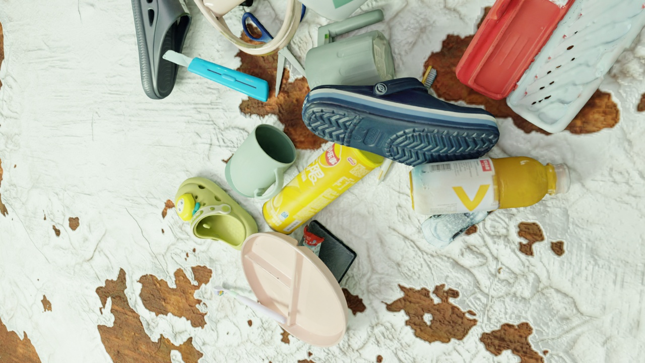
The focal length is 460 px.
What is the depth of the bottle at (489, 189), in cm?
58.8
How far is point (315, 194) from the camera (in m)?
0.689
